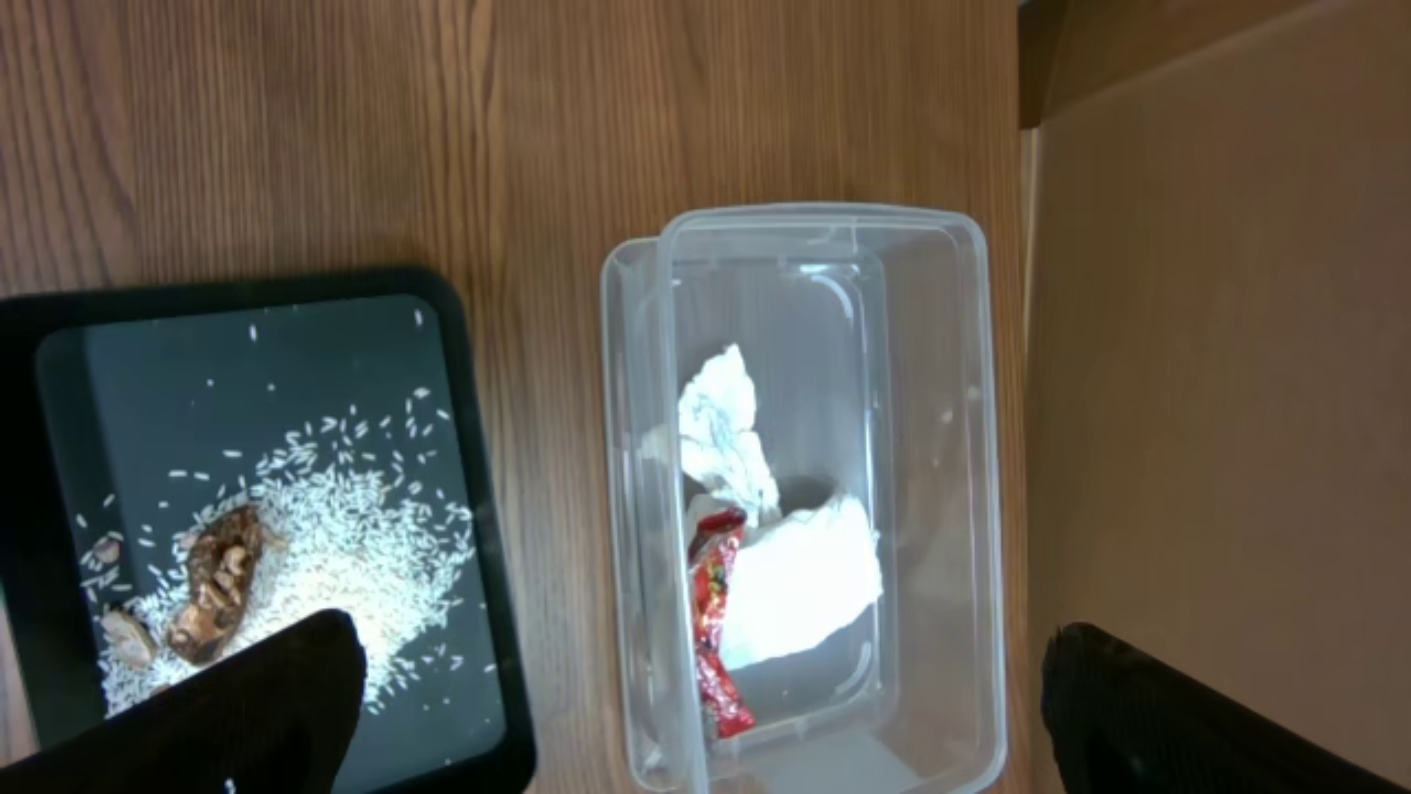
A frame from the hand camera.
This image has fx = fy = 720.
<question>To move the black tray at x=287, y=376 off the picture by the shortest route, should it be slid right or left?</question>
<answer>left</answer>
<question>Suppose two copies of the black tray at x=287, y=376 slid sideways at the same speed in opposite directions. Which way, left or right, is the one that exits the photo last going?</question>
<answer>right</answer>
